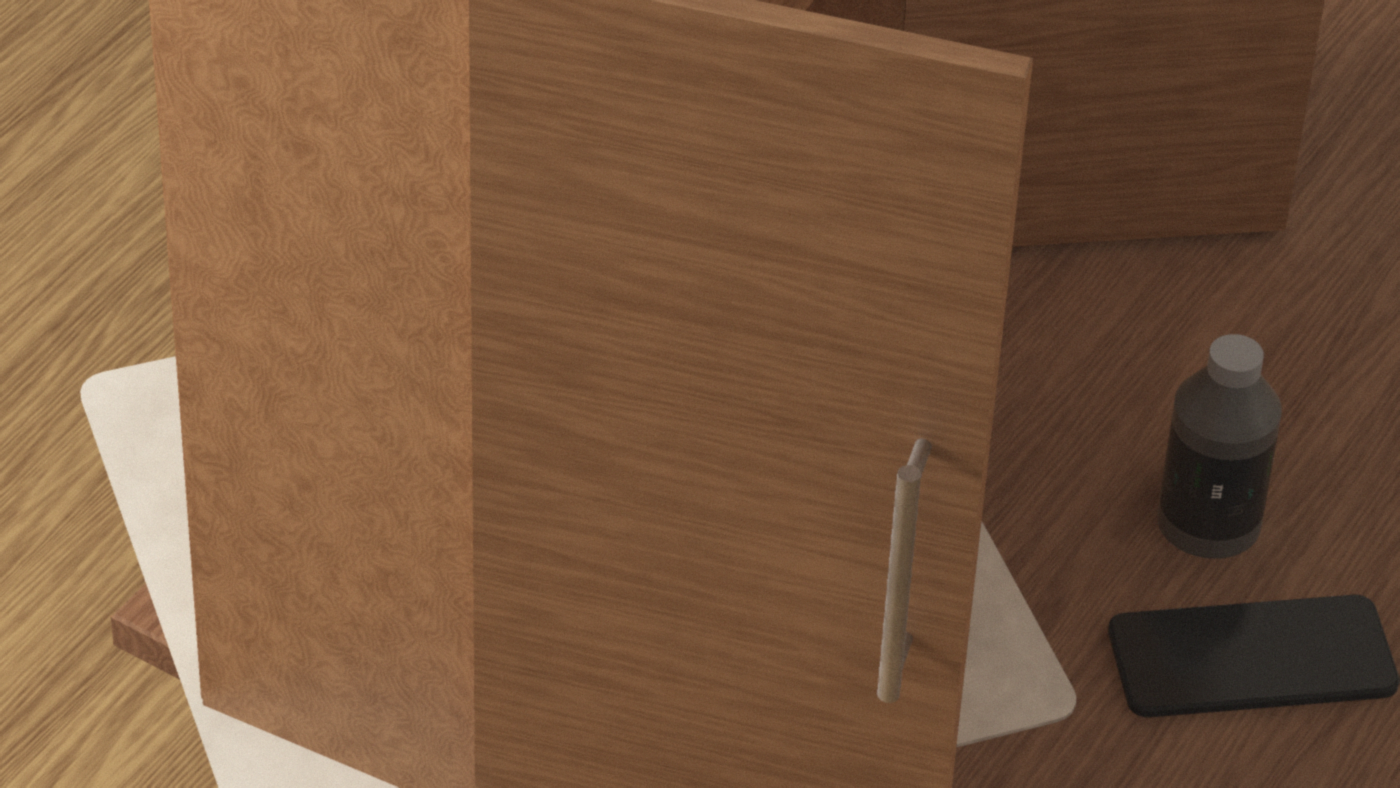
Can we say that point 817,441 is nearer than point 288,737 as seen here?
Yes

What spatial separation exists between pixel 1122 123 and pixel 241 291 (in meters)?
0.68

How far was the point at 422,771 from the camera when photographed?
2.32 meters

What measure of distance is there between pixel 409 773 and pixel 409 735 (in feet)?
0.10

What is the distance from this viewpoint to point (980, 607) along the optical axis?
244.6 cm

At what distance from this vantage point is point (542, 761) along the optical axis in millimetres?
2256

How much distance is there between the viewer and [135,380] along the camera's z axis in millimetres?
2555

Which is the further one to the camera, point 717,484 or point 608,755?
point 608,755

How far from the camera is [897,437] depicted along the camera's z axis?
202.1cm

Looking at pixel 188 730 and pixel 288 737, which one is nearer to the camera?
pixel 288 737

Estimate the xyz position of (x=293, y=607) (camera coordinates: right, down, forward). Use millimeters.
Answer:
(-214, 113, 2278)

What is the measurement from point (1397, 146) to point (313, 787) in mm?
855

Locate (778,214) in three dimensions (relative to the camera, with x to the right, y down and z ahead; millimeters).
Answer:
(35, -81, 1946)

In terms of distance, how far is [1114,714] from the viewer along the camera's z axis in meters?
2.40

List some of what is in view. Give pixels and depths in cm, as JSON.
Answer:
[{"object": "phone", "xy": [1252, 655], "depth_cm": 241.8}]

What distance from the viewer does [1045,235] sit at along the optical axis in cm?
265.5

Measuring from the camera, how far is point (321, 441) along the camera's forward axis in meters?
2.18

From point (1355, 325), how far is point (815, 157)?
79.2 centimetres
